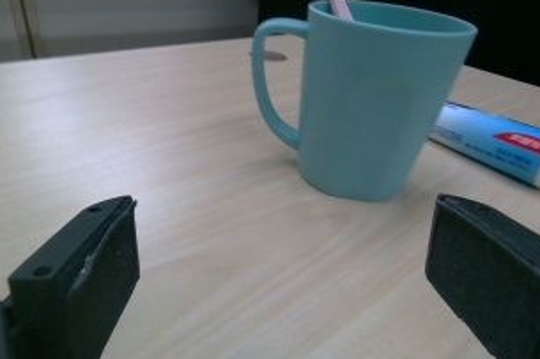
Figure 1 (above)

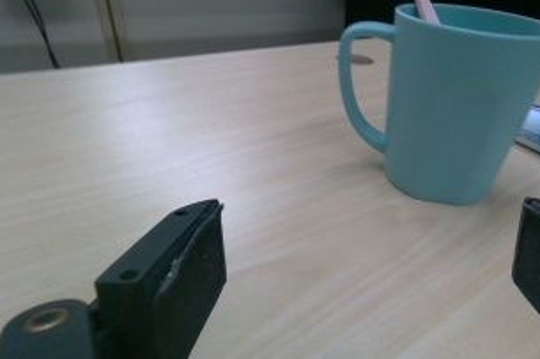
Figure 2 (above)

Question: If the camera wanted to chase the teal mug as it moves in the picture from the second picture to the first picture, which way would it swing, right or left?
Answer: left

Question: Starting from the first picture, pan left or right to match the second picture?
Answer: left

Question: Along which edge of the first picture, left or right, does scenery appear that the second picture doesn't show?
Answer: right

